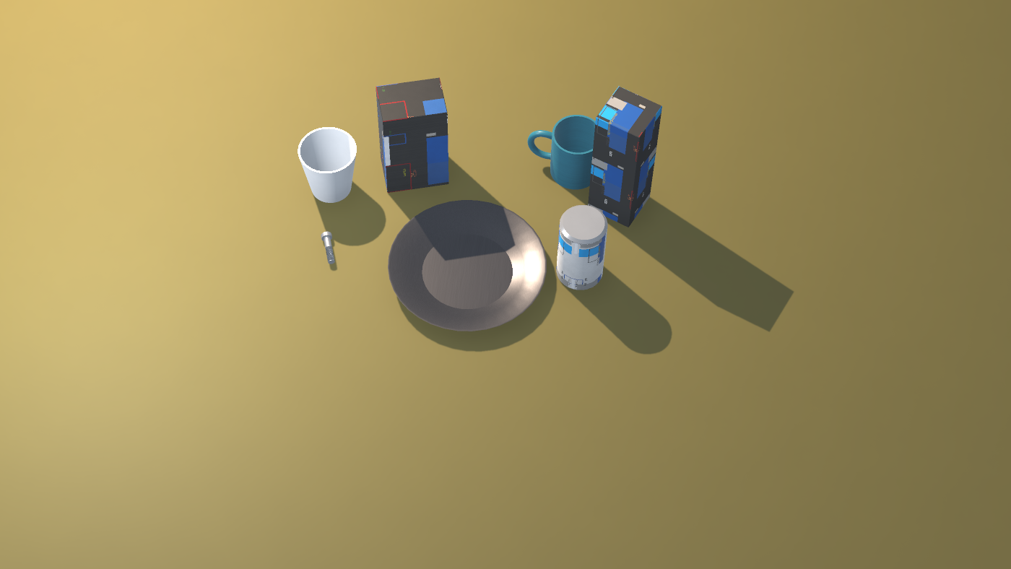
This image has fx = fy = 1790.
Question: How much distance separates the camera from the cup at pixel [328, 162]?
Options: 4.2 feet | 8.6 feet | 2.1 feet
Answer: 8.6 feet

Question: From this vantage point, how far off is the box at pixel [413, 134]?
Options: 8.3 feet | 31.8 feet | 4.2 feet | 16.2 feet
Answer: 8.3 feet

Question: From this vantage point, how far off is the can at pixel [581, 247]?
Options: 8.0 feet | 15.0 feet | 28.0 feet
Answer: 8.0 feet

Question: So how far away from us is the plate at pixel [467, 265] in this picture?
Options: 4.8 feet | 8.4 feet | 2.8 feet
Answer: 8.4 feet

